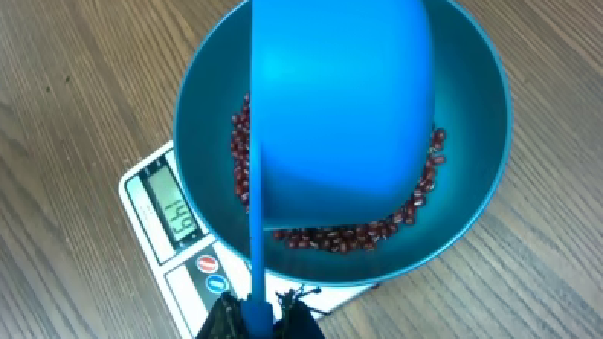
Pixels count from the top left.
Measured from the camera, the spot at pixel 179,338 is 13.1 inches away.
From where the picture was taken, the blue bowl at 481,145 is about 9.9 inches away.
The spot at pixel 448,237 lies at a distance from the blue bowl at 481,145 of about 2.2 inches.
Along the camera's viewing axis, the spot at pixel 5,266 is 14.5 inches out.
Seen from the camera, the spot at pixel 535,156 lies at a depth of 12.9 inches.
